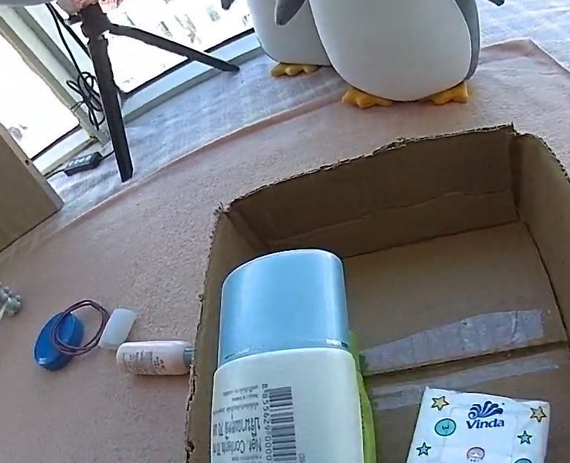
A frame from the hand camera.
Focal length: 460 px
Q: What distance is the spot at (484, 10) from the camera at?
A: 0.453 m
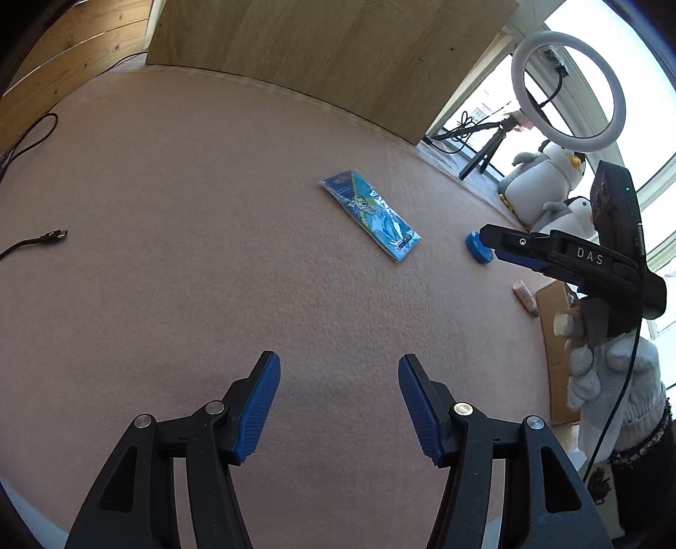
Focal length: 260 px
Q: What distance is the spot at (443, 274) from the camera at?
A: 0.272 m
